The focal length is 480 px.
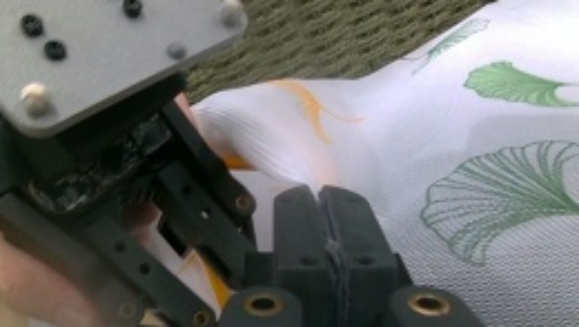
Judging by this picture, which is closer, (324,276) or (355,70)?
(324,276)

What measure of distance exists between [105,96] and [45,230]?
0.060 m

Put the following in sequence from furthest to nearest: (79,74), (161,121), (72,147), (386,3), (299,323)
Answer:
(386,3)
(161,121)
(72,147)
(79,74)
(299,323)

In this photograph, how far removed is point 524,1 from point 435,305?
30.6cm

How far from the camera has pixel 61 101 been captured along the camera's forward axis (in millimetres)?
95

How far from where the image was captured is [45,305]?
0.489 ft

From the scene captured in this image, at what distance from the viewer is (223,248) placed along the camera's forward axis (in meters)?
0.165

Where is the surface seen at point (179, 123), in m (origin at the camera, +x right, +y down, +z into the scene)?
(-0.038, -0.014, 0.166)

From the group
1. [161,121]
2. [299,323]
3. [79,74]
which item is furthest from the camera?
[161,121]

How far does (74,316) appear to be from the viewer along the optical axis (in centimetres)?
14.7

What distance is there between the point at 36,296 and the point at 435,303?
0.130 meters

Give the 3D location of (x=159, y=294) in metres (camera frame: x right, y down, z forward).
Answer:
(-0.040, 0.040, 0.143)

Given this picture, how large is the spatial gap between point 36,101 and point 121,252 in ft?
0.221

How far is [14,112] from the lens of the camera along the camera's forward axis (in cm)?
9.0

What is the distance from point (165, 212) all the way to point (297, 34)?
0.152 meters

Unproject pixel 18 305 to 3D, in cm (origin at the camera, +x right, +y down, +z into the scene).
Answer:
(-8.9, 4.7, 15.2)

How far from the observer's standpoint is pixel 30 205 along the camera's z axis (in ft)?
0.448

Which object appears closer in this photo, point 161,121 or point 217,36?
point 217,36

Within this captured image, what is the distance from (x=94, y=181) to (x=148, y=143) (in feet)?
0.069

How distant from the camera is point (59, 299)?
14.7cm

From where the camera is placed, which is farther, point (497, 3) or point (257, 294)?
point (497, 3)

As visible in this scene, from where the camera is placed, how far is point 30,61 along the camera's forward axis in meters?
0.095

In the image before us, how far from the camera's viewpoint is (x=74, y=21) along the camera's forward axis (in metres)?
0.103
